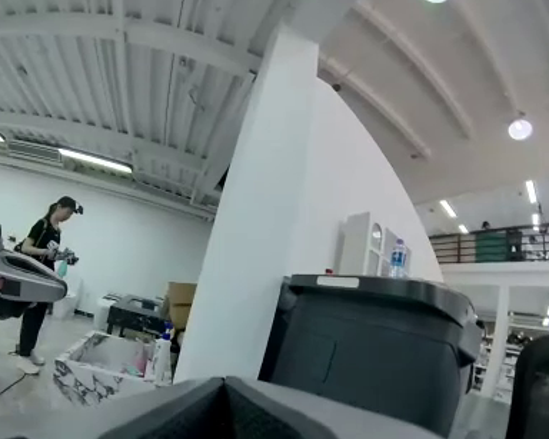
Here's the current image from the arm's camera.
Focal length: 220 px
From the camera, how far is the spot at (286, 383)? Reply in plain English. The spot at (286, 383) sits 55.6 cm from the camera.
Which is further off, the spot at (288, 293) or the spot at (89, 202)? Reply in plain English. Comparing the spot at (89, 202) and the spot at (288, 293), the more distant object is the spot at (89, 202).
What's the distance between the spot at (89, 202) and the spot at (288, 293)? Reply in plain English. The distance from the spot at (89, 202) to the spot at (288, 293) is 418.3 cm.
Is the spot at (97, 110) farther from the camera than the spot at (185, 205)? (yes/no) no
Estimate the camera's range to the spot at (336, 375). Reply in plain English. The camera is separated from the spot at (336, 375) by 46.0 cm.
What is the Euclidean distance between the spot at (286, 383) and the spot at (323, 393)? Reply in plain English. The real-world distance between the spot at (286, 383) and the spot at (323, 393) is approximately 15.2 cm.
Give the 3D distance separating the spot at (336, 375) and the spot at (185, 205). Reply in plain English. Measured point to point, the spot at (336, 375) and the spot at (185, 205) are 396.1 cm apart.
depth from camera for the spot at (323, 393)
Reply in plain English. The range from the camera to the spot at (323, 393) is 45.2 cm.
